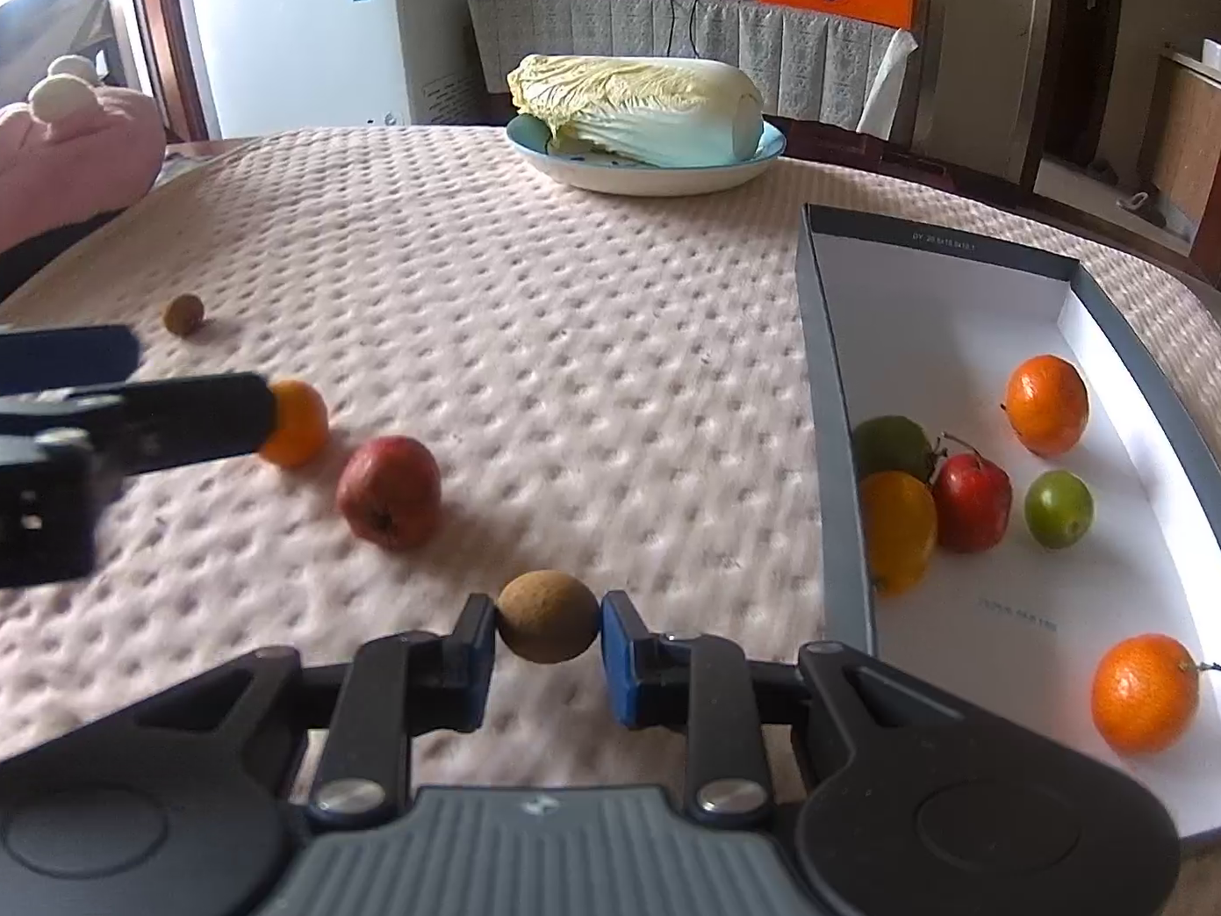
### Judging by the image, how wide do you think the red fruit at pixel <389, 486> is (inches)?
1.3 in

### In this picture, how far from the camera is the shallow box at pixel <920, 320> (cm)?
28.4 cm

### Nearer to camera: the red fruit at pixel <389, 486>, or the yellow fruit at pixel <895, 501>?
the yellow fruit

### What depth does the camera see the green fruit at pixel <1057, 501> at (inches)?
6.7 in

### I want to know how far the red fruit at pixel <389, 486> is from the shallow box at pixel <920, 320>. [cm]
26.3 cm

